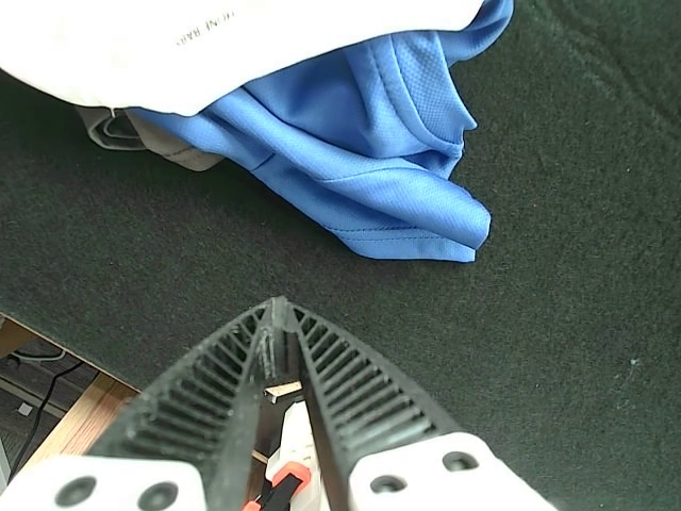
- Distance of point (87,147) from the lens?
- 26.8 centimeters
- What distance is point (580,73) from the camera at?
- 26.3 centimeters
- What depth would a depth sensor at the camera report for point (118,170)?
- 26.9 centimeters
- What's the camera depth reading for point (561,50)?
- 26.1 centimeters
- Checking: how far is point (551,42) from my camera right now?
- 26.0 centimeters
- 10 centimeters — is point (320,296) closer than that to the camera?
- no
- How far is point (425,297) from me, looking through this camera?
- 29.3 centimeters
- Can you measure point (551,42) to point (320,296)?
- 18.8 centimeters
